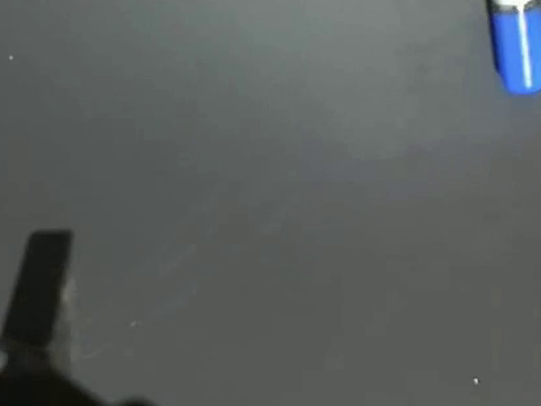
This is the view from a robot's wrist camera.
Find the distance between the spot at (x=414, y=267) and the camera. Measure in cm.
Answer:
45.3
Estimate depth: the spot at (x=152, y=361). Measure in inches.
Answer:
18.8
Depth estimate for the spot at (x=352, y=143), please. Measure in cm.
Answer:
41.7
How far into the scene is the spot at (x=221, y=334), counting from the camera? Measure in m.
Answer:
0.470
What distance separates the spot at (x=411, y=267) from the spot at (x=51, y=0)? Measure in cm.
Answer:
20.2
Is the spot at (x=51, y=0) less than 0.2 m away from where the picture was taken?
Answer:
No.
